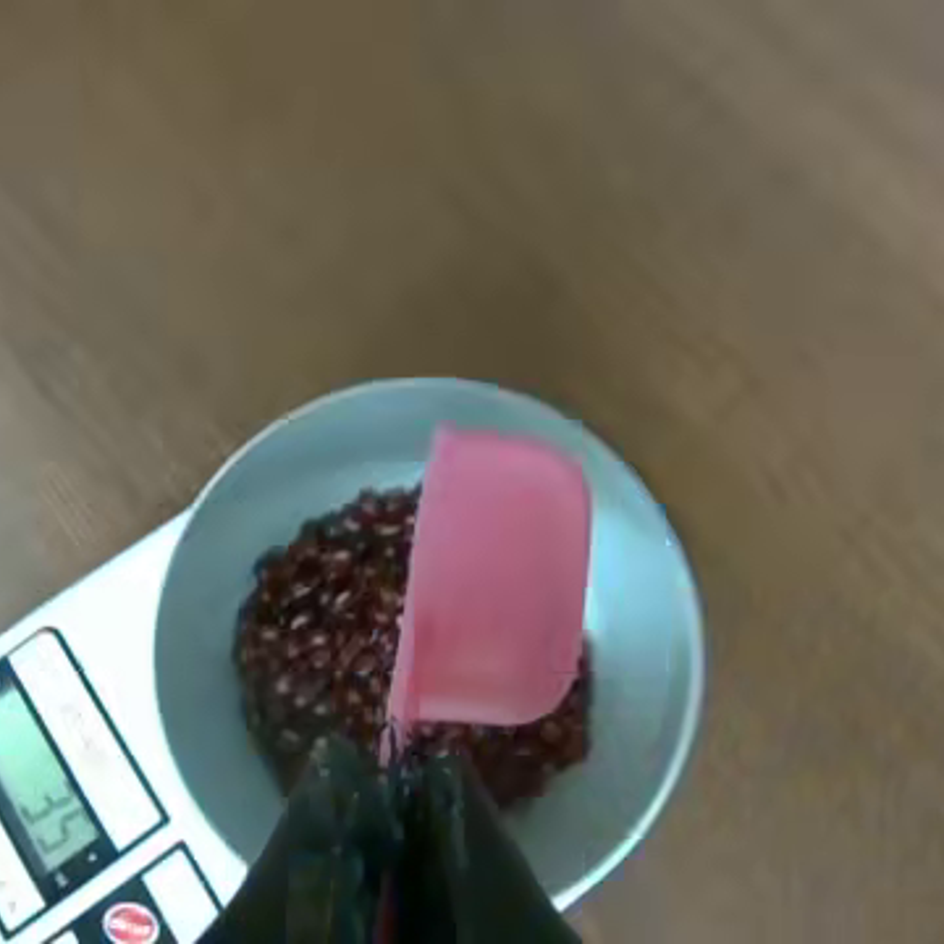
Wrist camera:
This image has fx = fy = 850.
fingertips to the bowl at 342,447, forward component along the gripper's axis only (centimeters)?
Only counting the approach direction, the bowl is forward of the fingertip plane by 13.0 cm.
Which way must you shift to be aligned with the pink scoop: left or right?
From the hand's current position, the pink scoop is to the right.
Would the gripper still be short of the scale at 85,856 after advancing 4 cm in the direction it points?
Yep.
